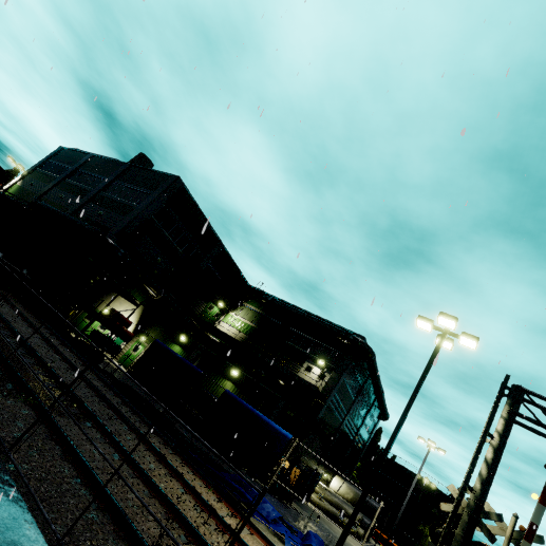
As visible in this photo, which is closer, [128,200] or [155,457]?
[155,457]

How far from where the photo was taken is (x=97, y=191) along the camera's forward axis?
3393 centimetres

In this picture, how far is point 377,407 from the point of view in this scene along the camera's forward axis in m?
42.9

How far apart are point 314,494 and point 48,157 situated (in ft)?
161

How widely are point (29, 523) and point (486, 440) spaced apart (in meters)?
12.8

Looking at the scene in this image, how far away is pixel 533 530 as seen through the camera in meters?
9.89

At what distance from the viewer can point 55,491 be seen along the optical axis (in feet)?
16.9

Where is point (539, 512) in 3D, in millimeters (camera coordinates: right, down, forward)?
(8818, 7960, 10107)

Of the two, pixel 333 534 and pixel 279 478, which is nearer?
pixel 279 478

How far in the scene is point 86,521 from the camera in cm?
535

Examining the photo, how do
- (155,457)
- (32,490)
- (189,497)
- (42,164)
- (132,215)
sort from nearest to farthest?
(32,490), (189,497), (155,457), (132,215), (42,164)

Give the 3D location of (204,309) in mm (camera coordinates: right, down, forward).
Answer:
(-7345, 4272, 37777)

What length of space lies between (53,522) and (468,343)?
44.2 feet

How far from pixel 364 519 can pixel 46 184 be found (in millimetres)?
49312

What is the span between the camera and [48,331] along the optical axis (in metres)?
19.7

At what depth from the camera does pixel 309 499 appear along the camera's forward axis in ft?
103

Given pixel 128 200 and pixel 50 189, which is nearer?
pixel 128 200

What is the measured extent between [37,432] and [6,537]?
3.07m

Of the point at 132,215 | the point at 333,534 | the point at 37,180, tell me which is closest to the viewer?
the point at 333,534

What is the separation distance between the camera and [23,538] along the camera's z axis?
4451 mm

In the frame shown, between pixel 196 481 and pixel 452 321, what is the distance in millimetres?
10887

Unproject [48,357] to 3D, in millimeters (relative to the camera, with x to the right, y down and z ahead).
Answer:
(-8896, 3461, 14124)

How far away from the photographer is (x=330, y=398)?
30252 mm
